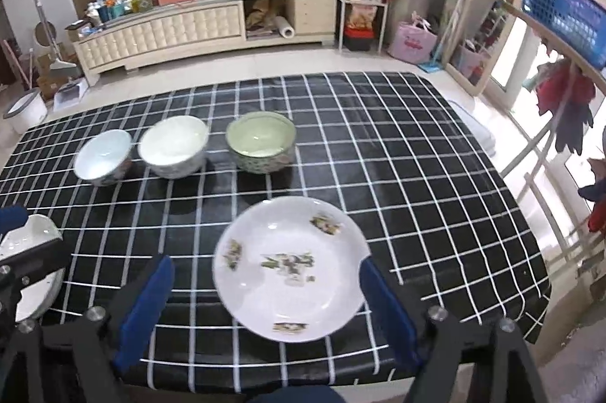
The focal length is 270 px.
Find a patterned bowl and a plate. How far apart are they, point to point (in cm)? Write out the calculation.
Patterned bowl: pixel (261, 139), depth ~ 43.8 cm
Plate: pixel (286, 261), depth ~ 31.9 cm
Offset in the image plane ~ 16.9 cm
Depth offset = 43.8 - 31.9 = 11.9 cm
Distance = sqrt(offset in the image plane**2 + depth offset**2) = sqrt(16.9**2 + 11.9**2) = 20.7 cm
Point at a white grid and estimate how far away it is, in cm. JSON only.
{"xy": [318, 94], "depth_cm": 54.4}
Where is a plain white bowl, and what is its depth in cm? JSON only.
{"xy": [172, 147], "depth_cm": 43.7}
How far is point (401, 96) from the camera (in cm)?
53.5
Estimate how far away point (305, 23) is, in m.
1.514
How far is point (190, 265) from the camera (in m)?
0.328
